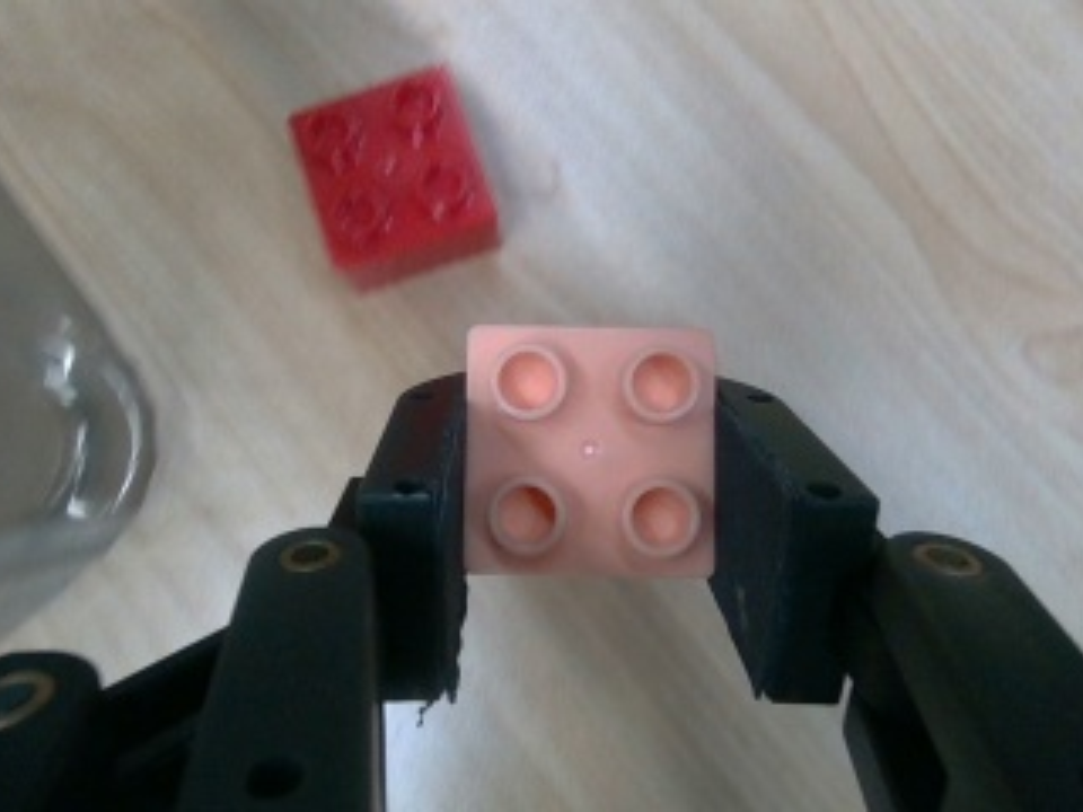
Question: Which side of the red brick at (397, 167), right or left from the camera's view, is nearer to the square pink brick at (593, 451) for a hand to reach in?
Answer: right

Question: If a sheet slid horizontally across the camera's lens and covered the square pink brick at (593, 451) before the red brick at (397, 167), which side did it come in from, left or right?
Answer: right

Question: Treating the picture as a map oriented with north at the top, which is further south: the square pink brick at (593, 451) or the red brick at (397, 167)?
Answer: the square pink brick

